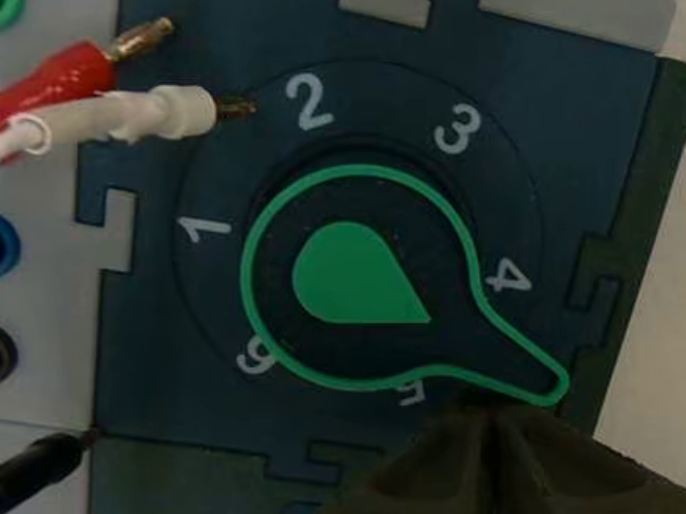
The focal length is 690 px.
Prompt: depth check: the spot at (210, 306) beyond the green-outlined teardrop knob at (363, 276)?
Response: yes

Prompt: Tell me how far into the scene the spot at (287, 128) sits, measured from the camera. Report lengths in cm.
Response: 13.2 cm.

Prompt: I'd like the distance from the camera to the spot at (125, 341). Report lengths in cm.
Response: Its depth is about 14.6 cm.

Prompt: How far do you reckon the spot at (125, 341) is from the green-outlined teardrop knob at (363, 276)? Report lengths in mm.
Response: ~56 mm

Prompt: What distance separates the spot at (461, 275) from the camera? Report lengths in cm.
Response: Somewhere near 12.7 cm.

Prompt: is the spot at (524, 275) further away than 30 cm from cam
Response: no

